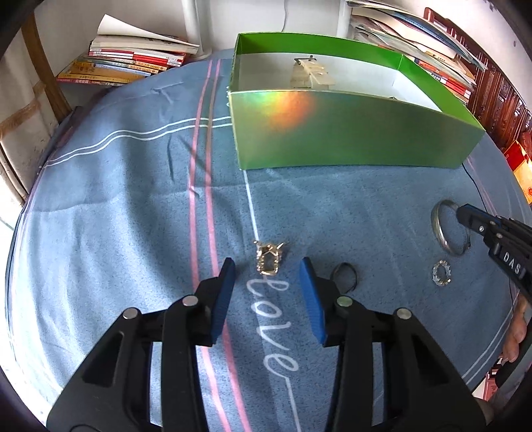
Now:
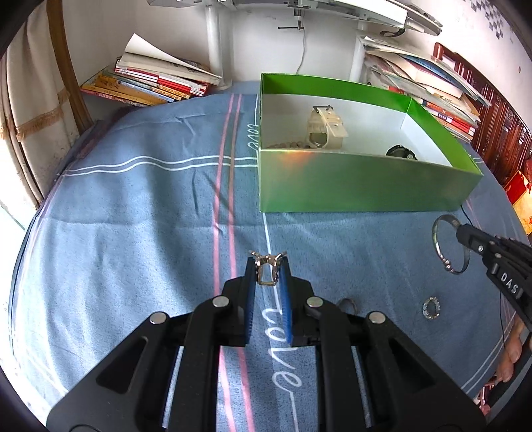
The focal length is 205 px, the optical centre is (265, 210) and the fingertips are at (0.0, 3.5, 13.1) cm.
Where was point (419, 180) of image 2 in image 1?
[418, 128]
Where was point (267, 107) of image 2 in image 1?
[247, 66]
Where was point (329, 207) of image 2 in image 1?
[318, 160]
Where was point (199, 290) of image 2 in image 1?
[174, 262]
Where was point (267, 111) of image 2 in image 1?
[246, 70]
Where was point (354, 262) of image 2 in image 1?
[351, 220]
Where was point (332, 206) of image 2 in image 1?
[322, 159]
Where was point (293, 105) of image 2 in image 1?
[274, 64]
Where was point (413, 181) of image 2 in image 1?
[411, 129]
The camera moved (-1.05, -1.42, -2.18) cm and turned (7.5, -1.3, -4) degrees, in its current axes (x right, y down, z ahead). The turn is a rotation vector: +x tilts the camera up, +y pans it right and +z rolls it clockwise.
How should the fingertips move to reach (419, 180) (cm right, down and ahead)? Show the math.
In image 1: (418, 128)
Lens distortion: too large to triangulate
Depth ≈ 15.1 cm
Right of the camera ≈ 14.5 cm
Down from the camera ≈ -2.9 cm
From the fingertips = (right, down, depth) - fingertips = (14.5, -2.9, 15.1) - (0.0, 3.5, 13.1) = (14.5, -6.4, 2.0) cm
Would the fingertips close on that exact spot? no
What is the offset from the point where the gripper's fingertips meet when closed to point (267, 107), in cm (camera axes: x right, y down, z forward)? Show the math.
In image 1: (247, 66)
Lens distortion: too large to triangulate
Depth ≈ 29.6 cm
Right of the camera ≈ 0.4 cm
Down from the camera ≈ -16.5 cm
From the fingertips = (right, down, depth) - fingertips = (0.4, -16.5, 29.6) - (0.0, 3.5, 13.1) = (0.4, -20.0, 16.5) cm
Would the fingertips close on that exact spot? no
